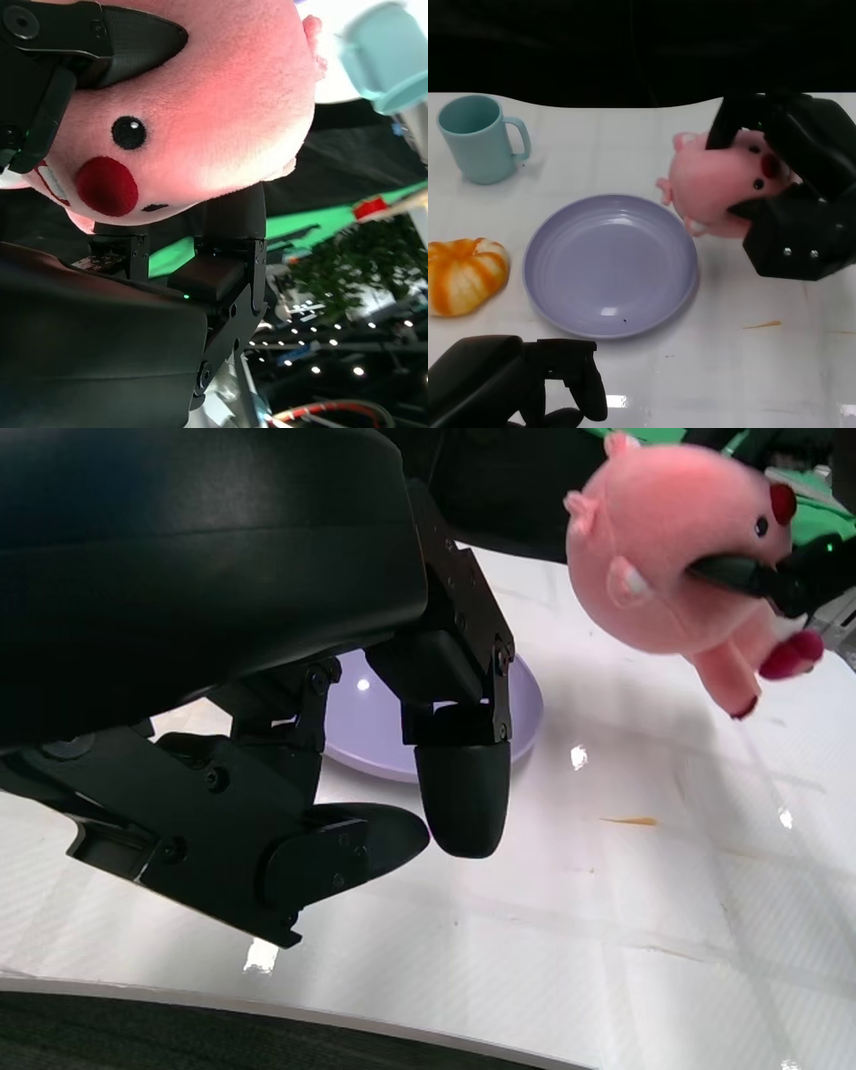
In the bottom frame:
how much farther is the point at (825, 762) compared to the point at (466, 785)
Measure in centimetres. Answer in a sentence.
Answer: That's about 34.2 cm.
If I drew a straight line from the point at (142, 927) to the point at (243, 918), how long would it be, in centimetres? Answer in a sentence.
Answer: I get 16.3 cm.
The point at (513, 898) to the point at (466, 785), how far, in centimetres? Answer in a sentence.
Answer: I'd say 16.5 cm.
Which sits further from the lens, the point at (29, 908) or the point at (243, 918)? Answer in a sentence.
Answer: The point at (29, 908) is farther.
From where this photo was taken, how far away is the point at (774, 740), in centimetres? Tell me briefly.
Answer: 48.3 cm from the camera.
Estimate the distance between the camera and the point at (142, 927). Measure in centimetres. Tell me briefly.
Answer: Roughly 22.2 cm from the viewpoint.
What's the camera depth reading for the point at (513, 898), in centimetres? Tell me briefly.
Answer: Approximately 28.5 cm.
Find the real distance, not the image one, between the point at (29, 908) and the point at (774, 740). Measure in centimetres. Answer in a sentence.
Answer: My estimate is 55.4 cm.
